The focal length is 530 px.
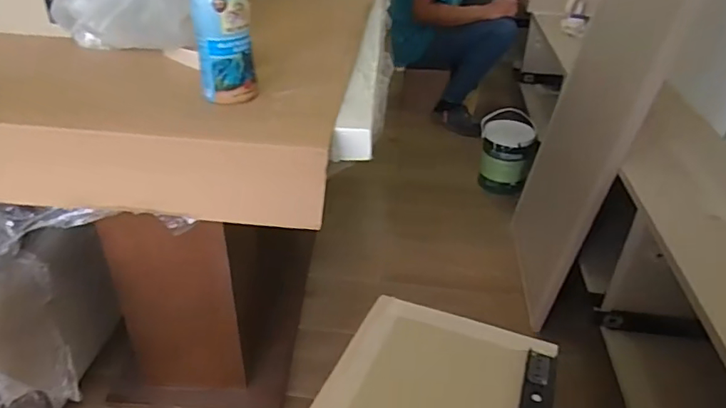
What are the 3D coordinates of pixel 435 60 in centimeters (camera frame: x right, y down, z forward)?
(30.5, -60.6, 225.0)

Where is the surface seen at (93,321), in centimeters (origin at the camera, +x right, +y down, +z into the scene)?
(-57.9, 25.2, 114.8)

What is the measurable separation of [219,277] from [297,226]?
523mm

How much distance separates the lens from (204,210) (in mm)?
581

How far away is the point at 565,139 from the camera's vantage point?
53.09 inches

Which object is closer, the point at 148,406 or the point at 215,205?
the point at 215,205

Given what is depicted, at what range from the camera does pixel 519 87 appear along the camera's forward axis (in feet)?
7.329

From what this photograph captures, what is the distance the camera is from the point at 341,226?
7.005ft

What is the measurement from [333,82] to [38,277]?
0.674 meters

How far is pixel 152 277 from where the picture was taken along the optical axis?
1.025 m

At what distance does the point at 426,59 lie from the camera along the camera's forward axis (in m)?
2.248

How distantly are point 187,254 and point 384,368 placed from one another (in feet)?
2.143

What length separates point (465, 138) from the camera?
7.593ft

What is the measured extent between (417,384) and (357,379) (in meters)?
0.049

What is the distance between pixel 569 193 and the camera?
4.091 feet

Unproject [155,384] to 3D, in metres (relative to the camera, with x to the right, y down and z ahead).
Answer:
(-0.440, 0.382, 1.134)

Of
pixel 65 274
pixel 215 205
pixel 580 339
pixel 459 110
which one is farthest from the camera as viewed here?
pixel 459 110

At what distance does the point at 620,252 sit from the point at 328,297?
713 millimetres

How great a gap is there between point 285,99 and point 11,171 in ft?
1.004

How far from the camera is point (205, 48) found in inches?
22.54

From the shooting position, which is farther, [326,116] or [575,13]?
[575,13]

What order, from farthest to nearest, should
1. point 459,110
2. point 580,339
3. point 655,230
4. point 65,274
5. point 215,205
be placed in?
point 459,110
point 580,339
point 65,274
point 655,230
point 215,205

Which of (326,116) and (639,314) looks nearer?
(326,116)
